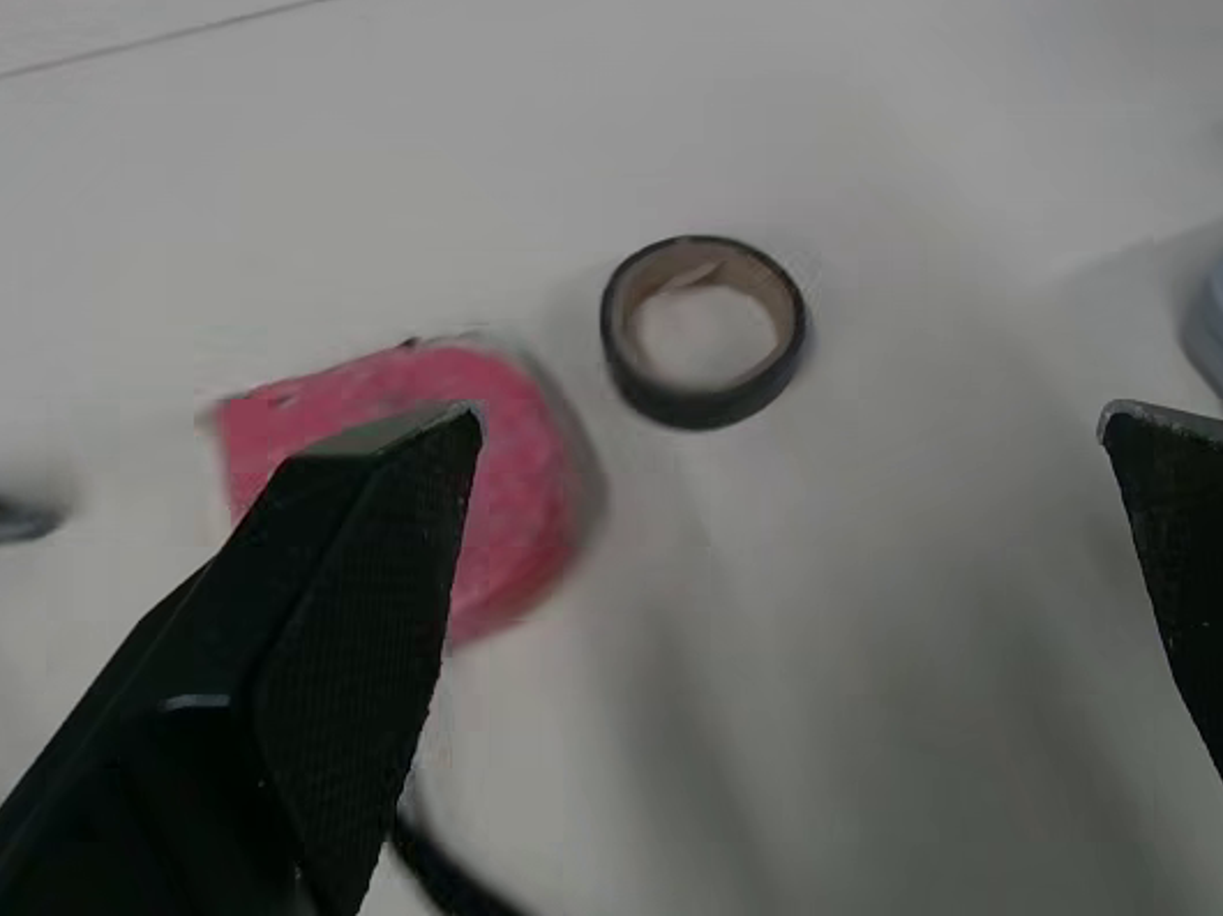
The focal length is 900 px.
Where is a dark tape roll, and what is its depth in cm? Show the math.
Position in the image: (688, 259)
Edges: (601, 332), (806, 332)
Size in pixels = 806 - 601 = 205 px
True size ≈ 4.3 cm
Depth = focal length * true size / size in pixels = 900 * 4.3 / 205 = 18.9 cm
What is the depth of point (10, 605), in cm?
16.0
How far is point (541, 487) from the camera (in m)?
0.16
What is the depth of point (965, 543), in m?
0.17
